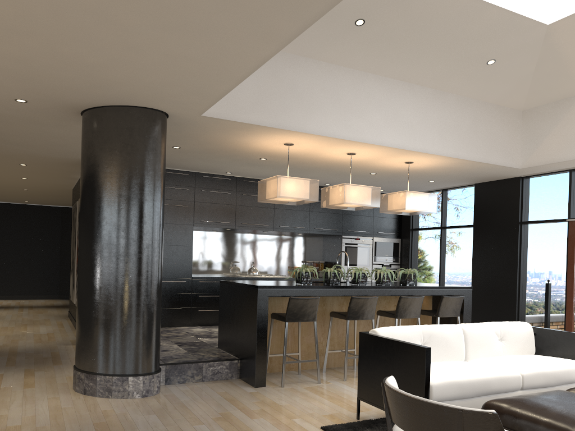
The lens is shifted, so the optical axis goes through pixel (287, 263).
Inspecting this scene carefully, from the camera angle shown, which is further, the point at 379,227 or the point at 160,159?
the point at 379,227

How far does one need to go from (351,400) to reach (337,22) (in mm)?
3725

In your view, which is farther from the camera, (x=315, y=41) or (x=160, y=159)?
(x=315, y=41)

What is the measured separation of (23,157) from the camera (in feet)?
24.0

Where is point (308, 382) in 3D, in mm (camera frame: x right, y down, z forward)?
(232, 1320, 5471)

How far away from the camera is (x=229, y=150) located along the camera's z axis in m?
6.37

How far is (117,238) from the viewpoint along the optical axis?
463 cm

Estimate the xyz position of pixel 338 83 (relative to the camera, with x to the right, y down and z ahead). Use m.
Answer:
(0.58, -2.02, 5.59)

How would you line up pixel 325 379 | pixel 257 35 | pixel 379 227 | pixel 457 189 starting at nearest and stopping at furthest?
pixel 257 35, pixel 325 379, pixel 457 189, pixel 379 227

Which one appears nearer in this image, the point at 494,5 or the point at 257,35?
the point at 257,35

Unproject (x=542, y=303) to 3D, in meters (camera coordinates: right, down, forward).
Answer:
(3.77, 0.60, 7.32)

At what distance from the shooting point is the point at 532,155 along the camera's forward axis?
6.84 meters

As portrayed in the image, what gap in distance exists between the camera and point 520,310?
7.61 m

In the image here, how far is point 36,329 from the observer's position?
8.73 metres

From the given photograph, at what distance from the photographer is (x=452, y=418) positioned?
2.34 metres

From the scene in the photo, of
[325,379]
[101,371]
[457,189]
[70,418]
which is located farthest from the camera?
[457,189]

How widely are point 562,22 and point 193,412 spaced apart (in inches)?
211

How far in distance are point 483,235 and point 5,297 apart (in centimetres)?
1267

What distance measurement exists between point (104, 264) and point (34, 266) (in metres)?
11.2

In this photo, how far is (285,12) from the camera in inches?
110

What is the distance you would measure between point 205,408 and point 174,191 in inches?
172

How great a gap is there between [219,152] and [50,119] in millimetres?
2092

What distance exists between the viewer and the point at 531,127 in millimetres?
6861
